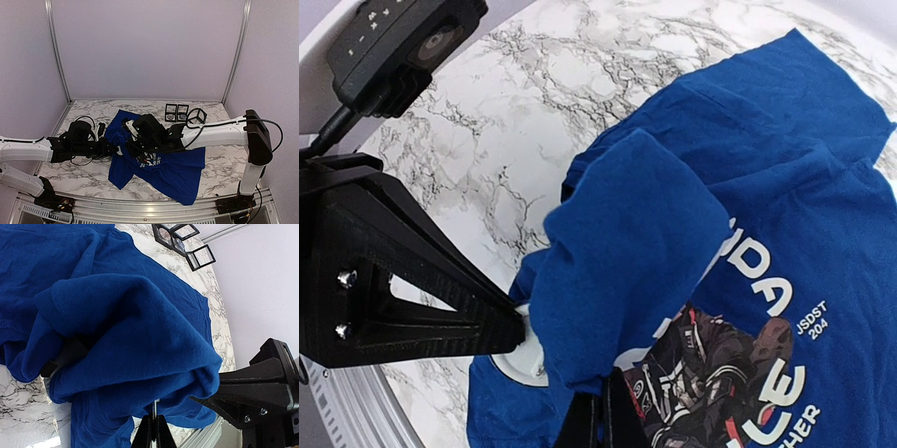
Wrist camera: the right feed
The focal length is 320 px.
The additional distance from the camera to pixel 663,14, beyond pixel 794,293, is 15.4 cm.
The white round brooch at 516,363 lies at roughly 11.4 cm from the camera.
Comparing the shirt at 626,242 and pixel 486,98, the more distant object is pixel 486,98.
Pixel 665,348 sits 20.0 cm from the camera.
By my estimate, pixel 511,388 is 20.6 cm from the camera.
